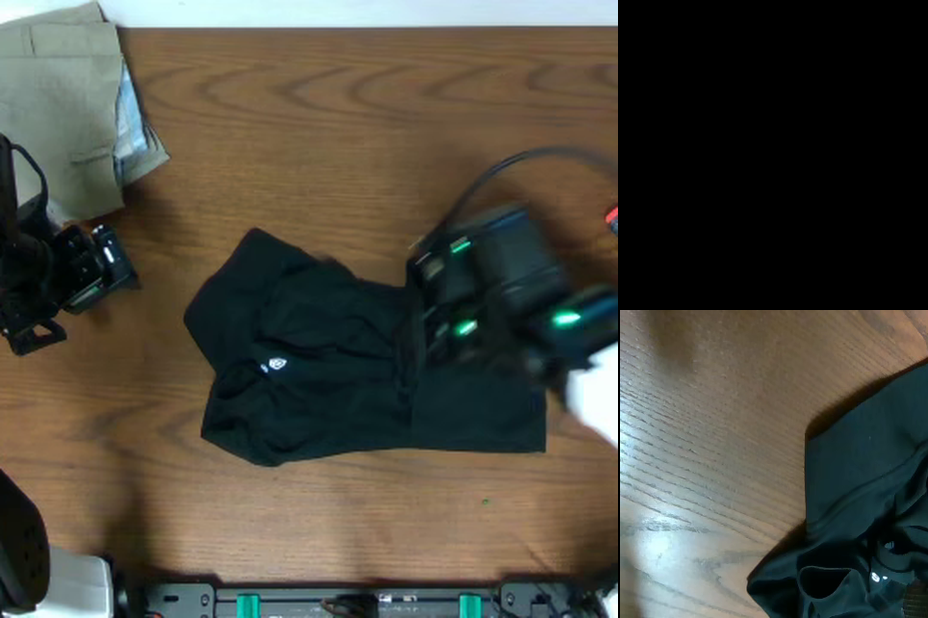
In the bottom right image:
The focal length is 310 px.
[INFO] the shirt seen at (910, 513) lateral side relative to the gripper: right
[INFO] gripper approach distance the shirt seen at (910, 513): 159 mm
